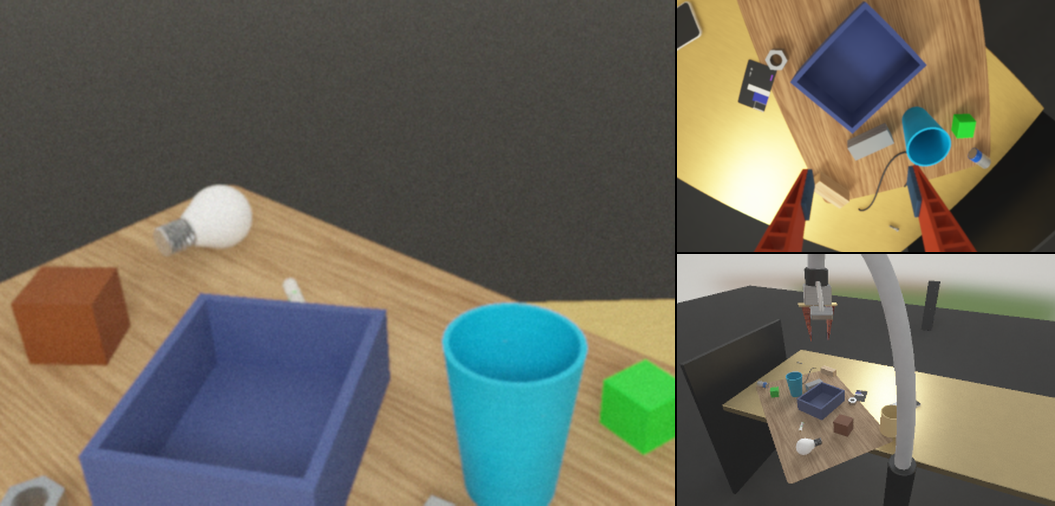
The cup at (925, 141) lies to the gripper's right.
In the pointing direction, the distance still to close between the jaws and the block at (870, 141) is 27.2 cm.
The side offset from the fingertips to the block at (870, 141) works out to 2.3 cm right.
